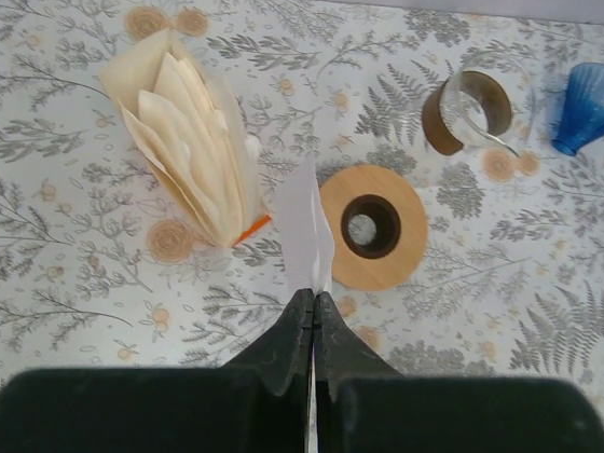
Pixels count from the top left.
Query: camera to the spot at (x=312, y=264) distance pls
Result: approx. 16.1 cm
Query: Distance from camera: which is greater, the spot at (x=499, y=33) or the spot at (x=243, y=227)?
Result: the spot at (x=499, y=33)
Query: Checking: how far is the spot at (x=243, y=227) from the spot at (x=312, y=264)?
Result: approx. 20.7 cm
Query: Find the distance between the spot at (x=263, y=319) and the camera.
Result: approx. 38.7 cm
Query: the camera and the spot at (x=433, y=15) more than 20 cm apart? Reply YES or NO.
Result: YES
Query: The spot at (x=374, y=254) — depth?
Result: approx. 39.2 cm
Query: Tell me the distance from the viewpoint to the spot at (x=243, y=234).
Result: approx. 38.6 cm
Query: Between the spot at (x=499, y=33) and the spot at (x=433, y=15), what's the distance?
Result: approx. 8.8 cm
